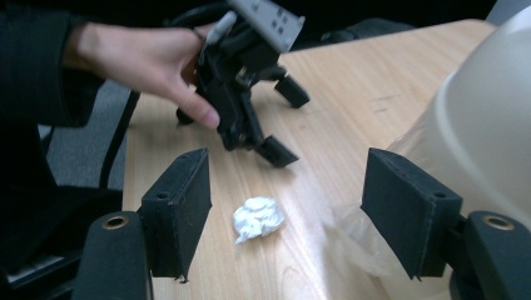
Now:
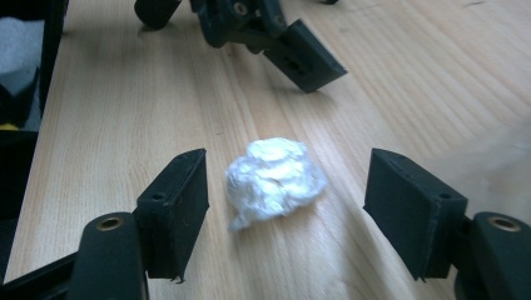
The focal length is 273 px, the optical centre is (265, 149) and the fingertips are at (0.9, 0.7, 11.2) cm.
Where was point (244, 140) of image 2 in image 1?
[243, 197]
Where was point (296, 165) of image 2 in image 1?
[269, 210]
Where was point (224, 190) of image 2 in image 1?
[232, 225]
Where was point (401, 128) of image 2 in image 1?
[329, 189]
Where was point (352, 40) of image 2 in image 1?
[307, 134]
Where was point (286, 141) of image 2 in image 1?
[264, 198]
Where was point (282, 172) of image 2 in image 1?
[261, 214]
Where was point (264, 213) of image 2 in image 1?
[253, 234]
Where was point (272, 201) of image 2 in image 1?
[257, 228]
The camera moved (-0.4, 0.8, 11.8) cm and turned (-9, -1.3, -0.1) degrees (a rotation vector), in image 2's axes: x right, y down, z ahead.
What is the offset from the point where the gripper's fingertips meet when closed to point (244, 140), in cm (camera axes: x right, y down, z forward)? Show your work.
In image 1: (243, 197)
Lens distortion: small, but the shift is too small to rely on once the turn is undone
Estimated depth ≈ 14.3 cm
Right of the camera = (x - centre x) · depth / focal length = (244 - 265) · 14.3 / 273 = -1.1 cm
Down from the camera = (y - centre y) · depth / focal length = (140 - 149) · 14.3 / 273 = -0.5 cm
Offset = (right, down, depth) - fingertips = (-1.1, -0.5, 14.3) - (0.9, 0.7, 11.2) = (-2.0, -1.2, 3.1) cm
Is that point where the fingertips would close? no
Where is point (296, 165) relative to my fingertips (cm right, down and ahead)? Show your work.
In image 1: (269, 210)
Lens distortion: small
Without the rotation = (269, 210) rotated by (9, 1.3, 0.1) degrees = (275, 166)
Parallax in x = 275 - 296 = -21 px
Pixels from centre = 275 - 265 = 10 px
Depth = (focal length · move right - pixels from centre · move ahead) / parallax = (273 · (-0.4) - 10 · 11.8) / (-21) = (-109.2 - 118) / (-21) = -227.2 / (-21) = 10.8 cm
Right of the camera = (x - centre x) · depth / focal length = (296 - 265) · 10.8 / 273 = 1.2 cm
Down from the camera = (y - centre y) · depth / focal length = (165 - 149) · 10.8 / 273 = 0.6 cm
Offset = (right, down, depth) - fingertips = (1.2, 0.6, 10.8) - (0.9, 0.7, 11.2) = (0.3, -0.1, -0.4) cm
Is that point where the fingertips would close? yes
